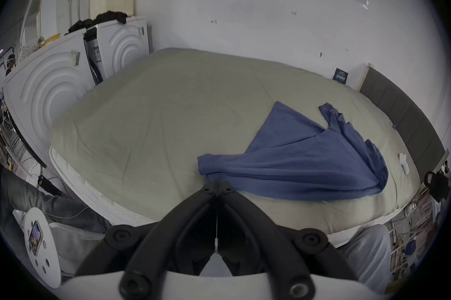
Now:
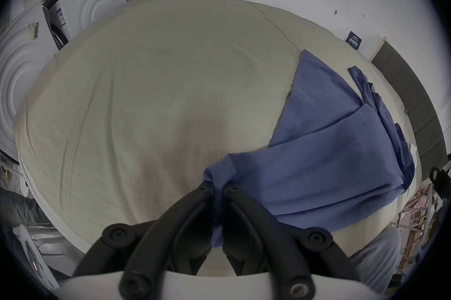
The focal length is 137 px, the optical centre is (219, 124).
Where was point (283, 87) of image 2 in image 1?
[254, 127]
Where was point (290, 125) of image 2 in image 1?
[255, 146]
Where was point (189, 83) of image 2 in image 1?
[205, 126]
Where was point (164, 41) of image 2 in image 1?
[189, 99]
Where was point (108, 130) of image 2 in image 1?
[163, 144]
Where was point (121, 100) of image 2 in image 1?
[170, 131]
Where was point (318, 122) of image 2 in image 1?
[274, 145]
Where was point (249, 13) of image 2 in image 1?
[244, 74]
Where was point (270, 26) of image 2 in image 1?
[257, 84]
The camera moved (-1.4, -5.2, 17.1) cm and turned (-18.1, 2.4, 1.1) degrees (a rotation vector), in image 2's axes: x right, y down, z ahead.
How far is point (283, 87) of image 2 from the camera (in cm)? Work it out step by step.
In image 1: (254, 127)
Lens distortion: too large to triangulate
Estimated depth: about 18.5 cm
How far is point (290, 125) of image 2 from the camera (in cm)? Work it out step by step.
In image 1: (255, 146)
Lens distortion: too large to triangulate
Estimated depth: about 15.5 cm
